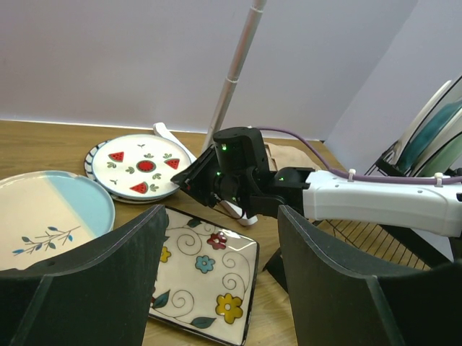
Prompt: A crop window starts centred on the image; to move it farther from the round plate @ <56, 210>, should it slide left or right? Format: JSON
Response: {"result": "right"}

Prompt: Because of the round plate @ <56, 210>, which side of the frame is the risky lane, right or left? Format: JSON
Response: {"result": "left"}

